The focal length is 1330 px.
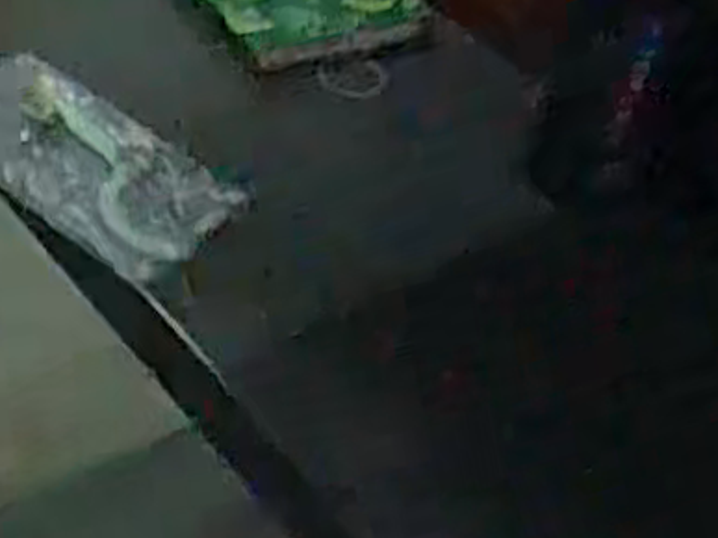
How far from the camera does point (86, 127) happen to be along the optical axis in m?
0.591

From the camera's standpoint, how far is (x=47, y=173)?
0.574 metres

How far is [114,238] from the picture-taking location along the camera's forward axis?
554mm

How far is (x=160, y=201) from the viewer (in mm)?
568

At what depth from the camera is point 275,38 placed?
2.208 feet

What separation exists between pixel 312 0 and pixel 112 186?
17.8 centimetres

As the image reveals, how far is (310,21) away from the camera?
0.683 meters

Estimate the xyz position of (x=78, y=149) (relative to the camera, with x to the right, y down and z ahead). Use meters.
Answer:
(-0.124, -0.053, 0.583)

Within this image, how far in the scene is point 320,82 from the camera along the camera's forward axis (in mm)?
663

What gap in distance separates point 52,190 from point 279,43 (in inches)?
6.23

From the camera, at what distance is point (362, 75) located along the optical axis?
667mm

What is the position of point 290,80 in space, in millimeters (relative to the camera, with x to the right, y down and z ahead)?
(-35, -93, 663)

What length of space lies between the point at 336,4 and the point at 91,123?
16.3 cm

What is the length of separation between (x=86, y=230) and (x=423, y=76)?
198 mm

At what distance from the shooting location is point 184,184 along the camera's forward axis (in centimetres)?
57.3

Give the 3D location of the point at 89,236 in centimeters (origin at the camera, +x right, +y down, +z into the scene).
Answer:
(-11.3, -1.4, 55.4)
